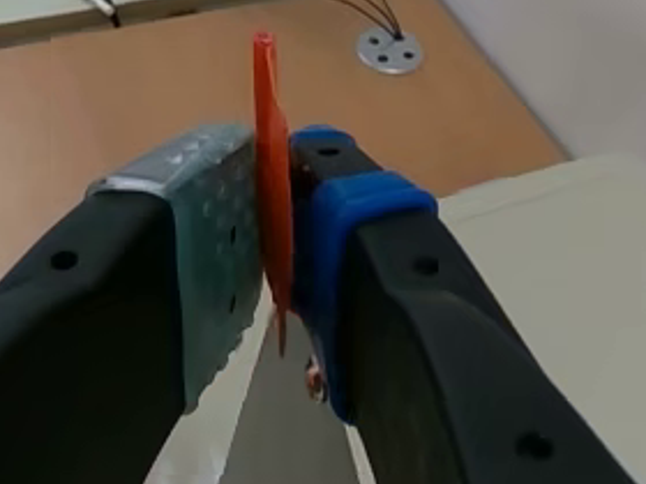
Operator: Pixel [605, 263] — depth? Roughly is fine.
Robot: Approximately 0.55 metres
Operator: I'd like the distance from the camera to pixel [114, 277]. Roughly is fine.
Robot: Approximately 0.09 metres
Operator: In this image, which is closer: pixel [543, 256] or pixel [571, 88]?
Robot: Pixel [543, 256]
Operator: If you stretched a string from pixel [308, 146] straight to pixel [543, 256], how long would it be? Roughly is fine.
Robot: Approximately 0.45 metres
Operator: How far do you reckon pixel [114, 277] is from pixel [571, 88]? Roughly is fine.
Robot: Approximately 0.83 metres
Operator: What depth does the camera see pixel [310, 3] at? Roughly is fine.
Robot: Approximately 1.02 metres
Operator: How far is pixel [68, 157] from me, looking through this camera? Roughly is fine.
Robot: Approximately 0.83 metres
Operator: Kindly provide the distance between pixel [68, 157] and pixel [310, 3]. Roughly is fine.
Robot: Approximately 0.35 metres
